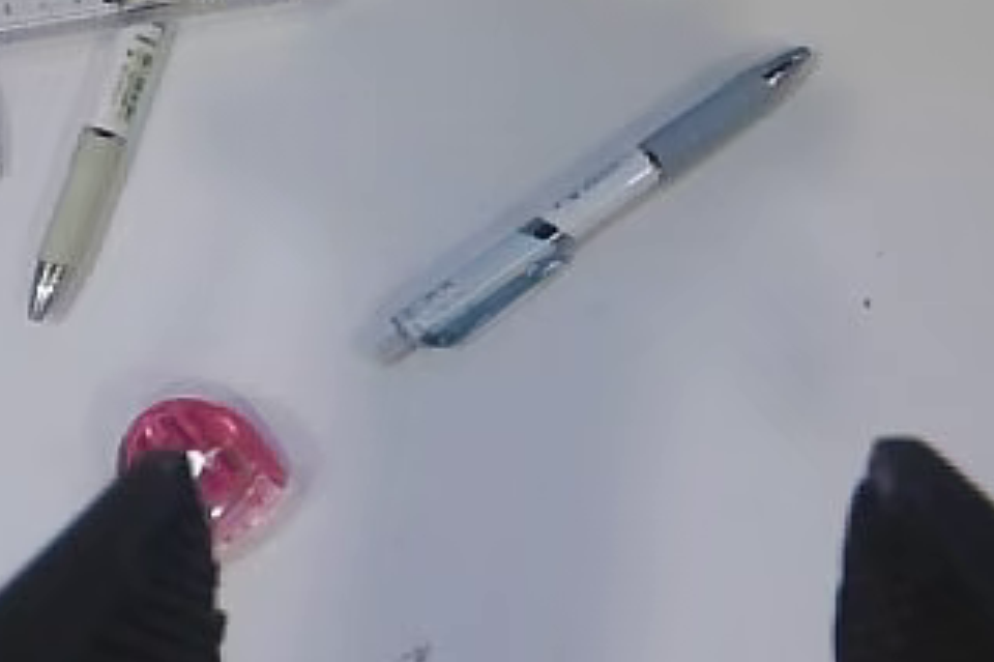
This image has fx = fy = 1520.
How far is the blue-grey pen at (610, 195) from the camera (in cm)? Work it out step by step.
Actual span ≈ 14.5 cm
Edge pixels: (387, 359), (808, 51)
Span in the image = √((808 − 387)² + (359 − 51)²) = 522 px
Depth = focal length × actual span / span in the image = 1520 × 14.5 / 522 = 42.2 cm
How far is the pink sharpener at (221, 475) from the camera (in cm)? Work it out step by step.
Actual span ≈ 4.3 cm
Edge pixels: (149, 410), (268, 518)
Span in the image = √((268 − 149)² + (518 − 410)²) = 161 px
Depth = focal length × actual span / span in the image = 1520 × 4.3 / 161 = 40.6 cm
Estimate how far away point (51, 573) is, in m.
0.10
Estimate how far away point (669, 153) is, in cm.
41.9
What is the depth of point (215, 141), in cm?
43.7
